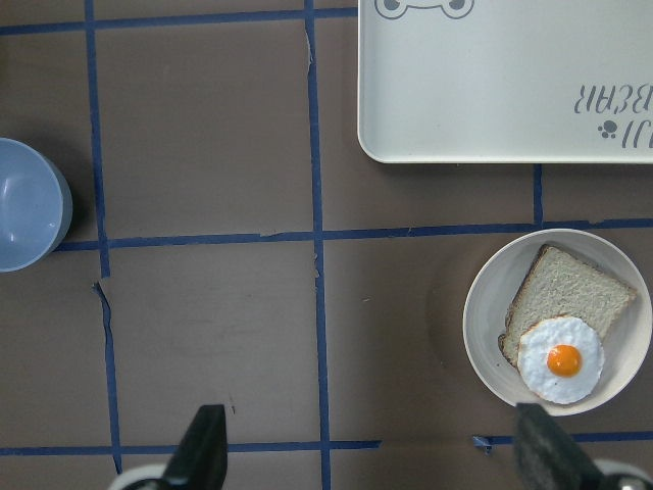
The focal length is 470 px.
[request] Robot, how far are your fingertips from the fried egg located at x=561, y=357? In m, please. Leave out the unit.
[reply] 0.400
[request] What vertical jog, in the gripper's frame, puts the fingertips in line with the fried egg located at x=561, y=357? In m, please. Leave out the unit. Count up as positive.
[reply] -0.093
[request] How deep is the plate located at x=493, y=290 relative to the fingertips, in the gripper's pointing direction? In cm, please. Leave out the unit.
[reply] 35.2
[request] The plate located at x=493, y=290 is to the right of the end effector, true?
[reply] Yes
